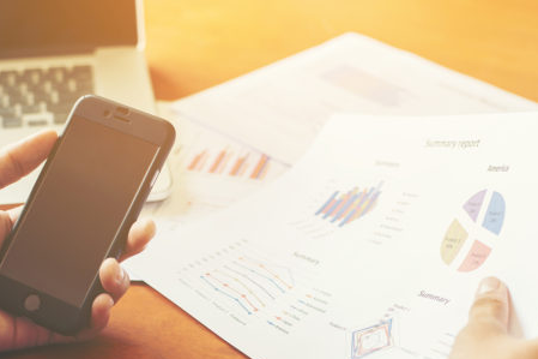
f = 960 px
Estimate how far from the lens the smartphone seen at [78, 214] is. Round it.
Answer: 58 cm.
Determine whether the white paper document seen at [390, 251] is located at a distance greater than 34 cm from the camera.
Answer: Yes.
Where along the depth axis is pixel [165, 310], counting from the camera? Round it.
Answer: 61 cm.
